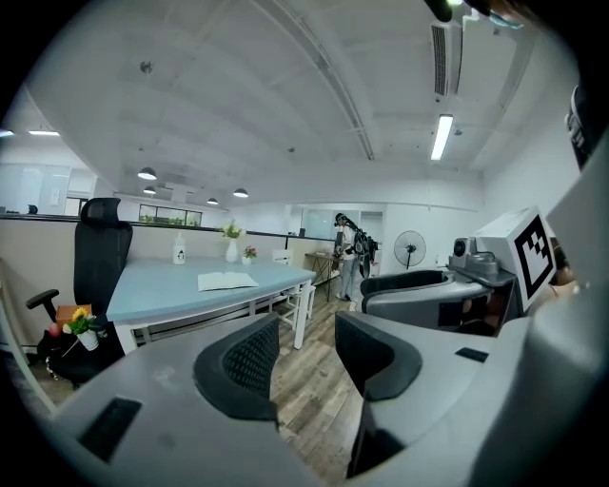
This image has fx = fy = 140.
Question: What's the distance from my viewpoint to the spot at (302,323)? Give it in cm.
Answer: 114.9 cm.

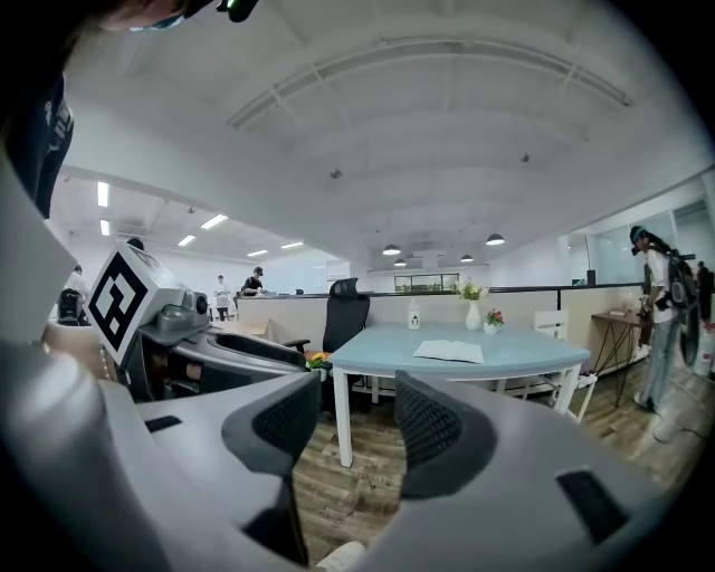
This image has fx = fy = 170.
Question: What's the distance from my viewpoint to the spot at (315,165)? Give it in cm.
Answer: 285.7 cm.

